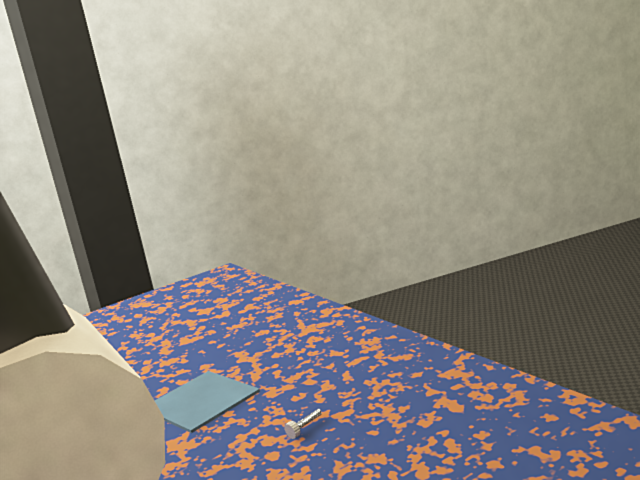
range the tile @ (203, 400) to point (479, 27) ... 286.3 cm
the bolt @ (295, 427) distance to camera ... 52.1 cm
additional distance the tile @ (203, 400) beyond point (25, 293) ... 30.0 cm
estimated depth of point (195, 393) ... 61.4 cm
lens-to-point (438, 473) distance ... 45.7 cm
